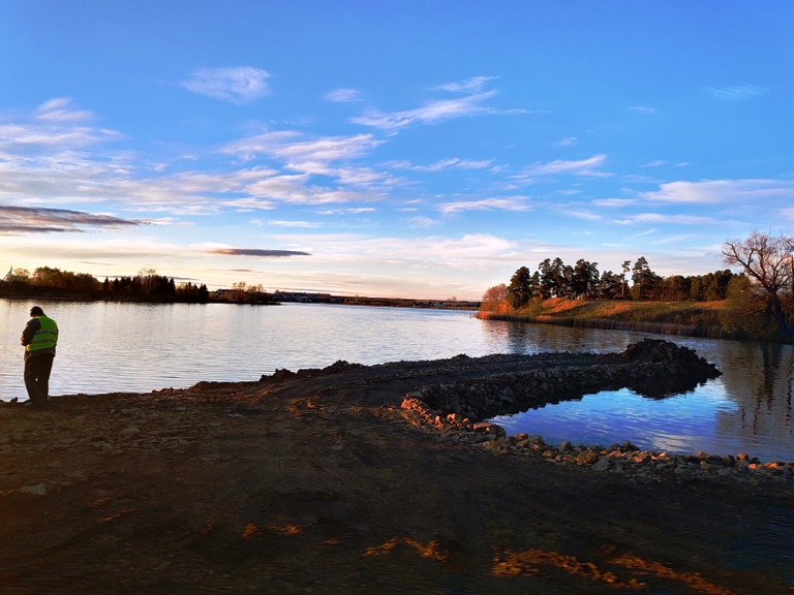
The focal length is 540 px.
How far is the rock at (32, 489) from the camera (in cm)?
796.5
